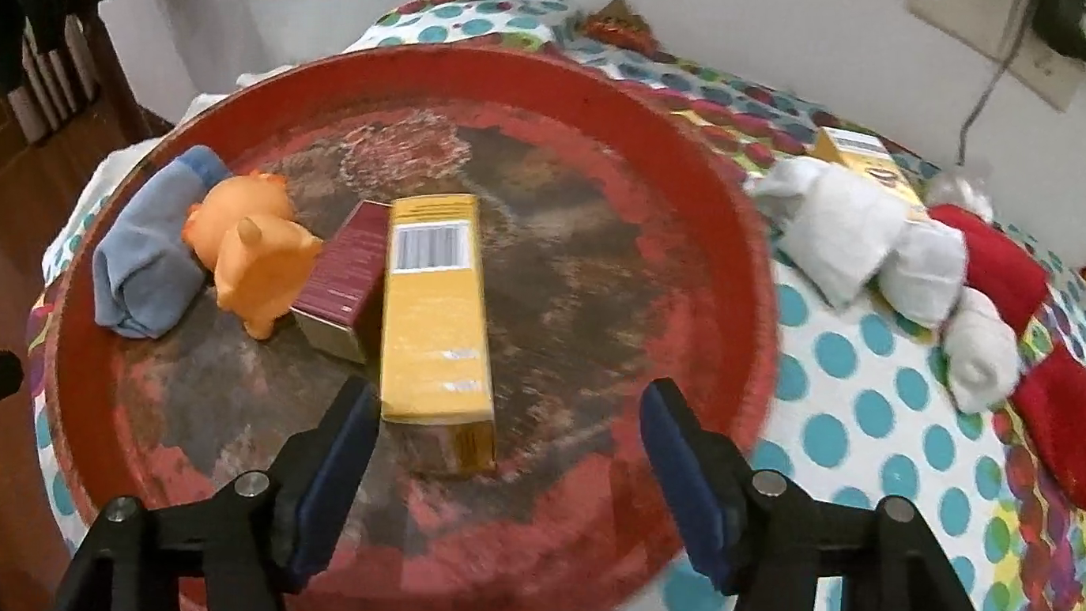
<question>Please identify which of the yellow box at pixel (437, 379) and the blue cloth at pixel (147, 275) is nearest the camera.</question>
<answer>yellow box</answer>
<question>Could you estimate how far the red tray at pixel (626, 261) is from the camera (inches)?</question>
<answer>8.8</answer>
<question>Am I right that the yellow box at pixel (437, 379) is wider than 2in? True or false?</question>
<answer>False.</answer>
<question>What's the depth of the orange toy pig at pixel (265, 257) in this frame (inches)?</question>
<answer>6.7</answer>
